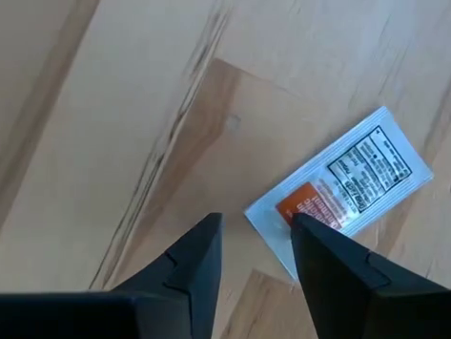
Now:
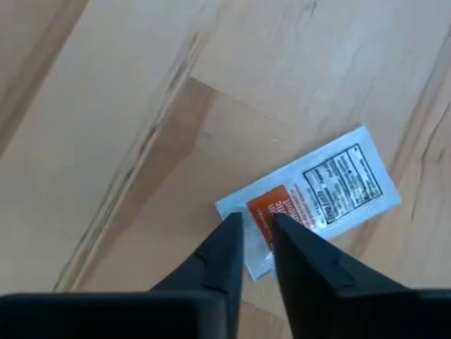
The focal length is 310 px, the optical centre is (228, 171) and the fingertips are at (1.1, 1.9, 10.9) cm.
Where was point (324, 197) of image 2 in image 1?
[353, 186]
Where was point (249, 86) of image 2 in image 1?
[275, 64]
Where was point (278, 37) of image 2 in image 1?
[305, 8]
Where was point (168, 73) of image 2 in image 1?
[192, 55]
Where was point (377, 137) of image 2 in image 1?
[409, 111]
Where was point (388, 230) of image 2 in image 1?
[425, 207]
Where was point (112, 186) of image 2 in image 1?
[143, 173]
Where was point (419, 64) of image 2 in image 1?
out of view
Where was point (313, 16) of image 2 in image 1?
out of view
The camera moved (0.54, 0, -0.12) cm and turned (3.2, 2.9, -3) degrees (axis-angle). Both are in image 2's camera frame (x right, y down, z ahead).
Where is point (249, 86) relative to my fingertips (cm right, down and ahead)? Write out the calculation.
Match in image 1: (275, 64)
Lens distortion: small
Without the rotation = (275, 64) rotated by (-3.2, -2.9, 3) degrees = (263, 86)
Disparity in x = 263 - 249 = 14 px
Pixels from centre = 263 - 228 = 35 px
Depth = (focal length * move right - pixels from centre * move ahead) / disparity = (310 * 0.54 - 35 * (-0.12)) / 14 = (167.4 - (-4.2)) / 14 = 171.6 / 14 = 12.3 cm
Right of the camera = (x - centre x) * depth / focal length = (249 - 228) * 12.3 / 310 = 0.8 cm
Down from the camera = (y - centre y) * depth / focal length = (86 - 171) * 12.3 / 310 = -3.4 cm
From the fingertips = (right, down, depth) - fingertips = (0.8, -3.4, 12.3) - (1.1, 1.9, 10.9) = (-0.3, -5.3, 1.4) cm
Is that point where the fingertips would close? no
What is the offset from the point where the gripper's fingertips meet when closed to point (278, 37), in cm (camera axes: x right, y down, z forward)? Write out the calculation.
Match in image 1: (305, 8)
Lens distortion: small
Without the rotation = (305, 8) rotated by (-3.2, -2.9, 3) degrees = (294, 35)
Disparity in x = 294 - 278 = 16 px
Pixels from centre = 294 - 228 = 66 px
Depth = (focal length * move right - pixels from centre * move ahead) / disparity = (310 * 0.54 - 66 * (-0.12)) / 16 = (167.4 - (-7.92)) / 16 = 175.32 / 16 = 11.0 cm
Right of the camera = (x - centre x) * depth / focal length = (278 - 228) * 11.0 / 310 = 1.8 cm
Down from the camera = (y - centre y) * depth / focal length = (37 - 171) * 11.0 / 310 = -4.8 cm
From the fingertips = (right, down, depth) - fingertips = (1.8, -4.8, 11.0) - (1.1, 1.9, 10.9) = (0.7, -6.7, 0.1) cm
Is that point where the fingertips would close? no
